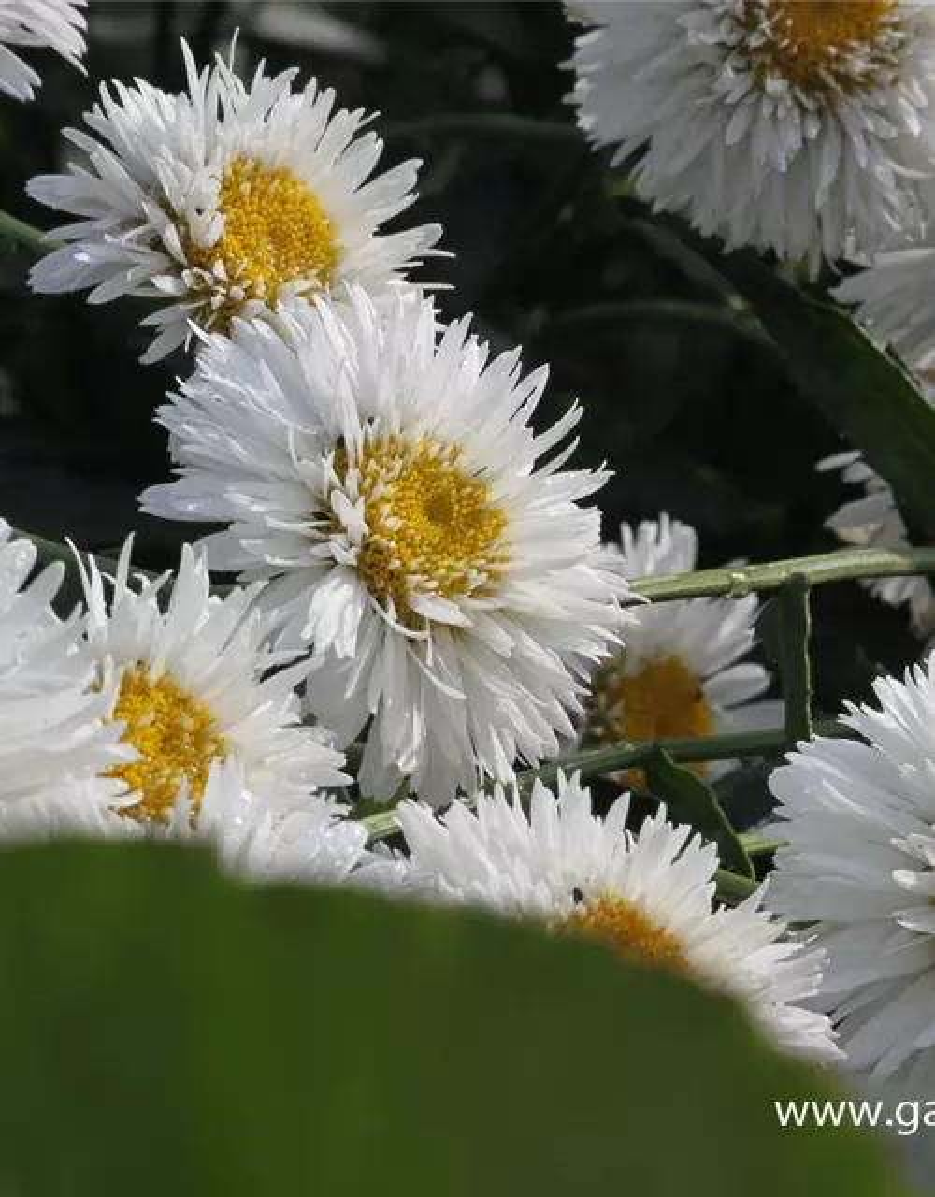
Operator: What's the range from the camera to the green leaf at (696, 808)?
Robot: Estimated at 394 millimeters.
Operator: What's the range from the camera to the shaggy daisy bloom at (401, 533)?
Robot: Estimated at 384 millimeters.
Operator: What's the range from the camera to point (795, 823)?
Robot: Estimated at 373 millimeters.
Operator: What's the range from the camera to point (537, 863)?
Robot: Estimated at 352 millimeters.
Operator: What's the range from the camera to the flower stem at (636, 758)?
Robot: Estimated at 400 millimeters.
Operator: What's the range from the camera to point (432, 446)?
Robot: Estimated at 390 millimeters.
